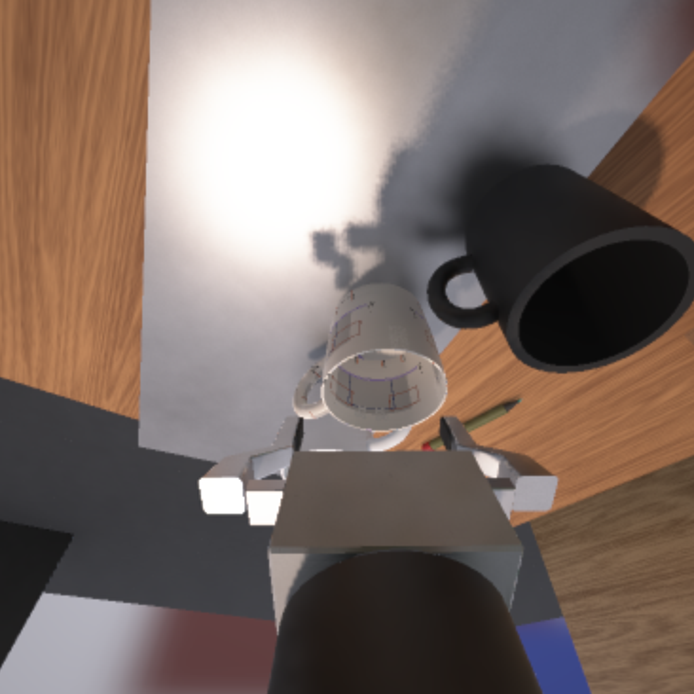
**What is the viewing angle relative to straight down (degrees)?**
42°

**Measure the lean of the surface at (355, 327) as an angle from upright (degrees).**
3°

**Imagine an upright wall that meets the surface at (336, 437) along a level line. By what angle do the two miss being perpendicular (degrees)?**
88°

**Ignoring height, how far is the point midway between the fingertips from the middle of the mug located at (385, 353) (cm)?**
1.4 centimetres

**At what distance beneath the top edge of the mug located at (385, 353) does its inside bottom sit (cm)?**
6.1 centimetres

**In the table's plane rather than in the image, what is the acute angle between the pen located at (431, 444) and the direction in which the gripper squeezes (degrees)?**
47°

